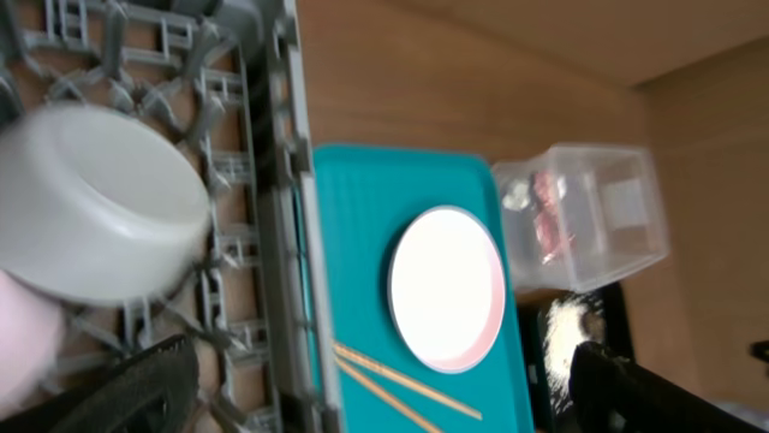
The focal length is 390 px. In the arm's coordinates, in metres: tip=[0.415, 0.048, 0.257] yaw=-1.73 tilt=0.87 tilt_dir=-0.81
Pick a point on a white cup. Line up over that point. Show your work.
White cup: pixel (105, 206)
Going straight down, the gripper lands at: (189, 313)
Offset right in the picture ≈ -0.061 m
Offset up in the picture ≈ 0.054 m
Picture right, in the arm's axes = (cos(yaw), sin(yaw)) = (cos(-1.73), sin(-1.73)) = (-0.159, -0.987)
Picture up, in the arm's axes = (-sin(yaw), cos(yaw)) = (0.987, -0.159)
Move = offset right × picture right + offset up × picture up = -0.061 × (-0.159, -0.987) + 0.054 × (0.987, -0.159) = (0.063, 0.052) m
New position = tip + move = (0.415, 0.048) + (0.063, 0.052) = (0.478, 0.100) m
Length of the move = √(0.063² + 0.052²) = 0.082 m
Already lined up (within 0.02 m)? 0.082 ≥ 0.02, so no
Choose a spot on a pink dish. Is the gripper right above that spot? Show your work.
Pink dish: pixel (447, 271)
Going straight down, the gripper lands at: (189, 313)
Offset right in the picture ≈ 0.283 m
Offset up in the picture ≈ 0.046 m
Picture right, in the arm's axes = (cos(yaw), sin(yaw)) = (cos(-1.73), sin(-1.73)) = (-0.159, -0.987)
Picture up, in the arm's axes = (-sin(yaw), cos(yaw)) = (0.987, -0.159)
Move = offset right × picture right + offset up × picture up = 0.283 × (-0.159, -0.987) + 0.046 × (0.987, -0.159) = (0.000, -0.287) m
New position = tip + move = (0.415, 0.048) + (0.000, -0.287) = (0.415, -0.239) m
Length of the move = √(0.000² + (-0.287)²) = 0.287 m
Lined up (within 0.02 m)? 0.287 ≥ 0.02, so no
